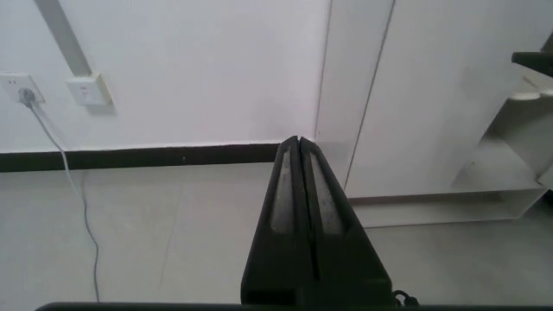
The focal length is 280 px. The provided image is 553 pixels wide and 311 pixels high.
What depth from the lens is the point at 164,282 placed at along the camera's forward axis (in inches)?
20.00

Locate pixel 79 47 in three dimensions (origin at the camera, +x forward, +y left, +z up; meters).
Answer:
(0.495, 0.344, 0.196)

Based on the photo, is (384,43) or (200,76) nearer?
(384,43)

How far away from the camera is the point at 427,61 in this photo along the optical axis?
332 millimetres

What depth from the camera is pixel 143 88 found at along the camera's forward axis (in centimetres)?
55.6

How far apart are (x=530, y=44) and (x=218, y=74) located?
18.61 inches

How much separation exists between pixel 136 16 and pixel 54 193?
1.448ft

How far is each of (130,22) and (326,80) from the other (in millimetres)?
361

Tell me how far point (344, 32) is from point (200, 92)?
301 millimetres

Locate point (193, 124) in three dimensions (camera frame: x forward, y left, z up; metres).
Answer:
(0.620, 0.178, 0.074)

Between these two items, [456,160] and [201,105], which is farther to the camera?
[201,105]

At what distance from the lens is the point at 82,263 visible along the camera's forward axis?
1.735ft

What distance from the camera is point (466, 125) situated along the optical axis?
0.409m

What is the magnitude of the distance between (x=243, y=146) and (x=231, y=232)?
200 millimetres

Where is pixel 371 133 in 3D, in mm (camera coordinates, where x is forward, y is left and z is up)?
(400, -139, 36)

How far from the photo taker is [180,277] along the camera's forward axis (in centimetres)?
51.5

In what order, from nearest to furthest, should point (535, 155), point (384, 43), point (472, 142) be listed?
point (384, 43)
point (472, 142)
point (535, 155)

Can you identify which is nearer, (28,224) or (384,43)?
(384,43)

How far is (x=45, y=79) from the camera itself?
1.731 ft

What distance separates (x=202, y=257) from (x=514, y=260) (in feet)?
2.036

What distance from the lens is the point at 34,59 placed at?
1.653 feet

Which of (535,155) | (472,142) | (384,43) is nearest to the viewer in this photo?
(384,43)

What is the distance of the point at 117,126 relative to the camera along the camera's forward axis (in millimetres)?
605
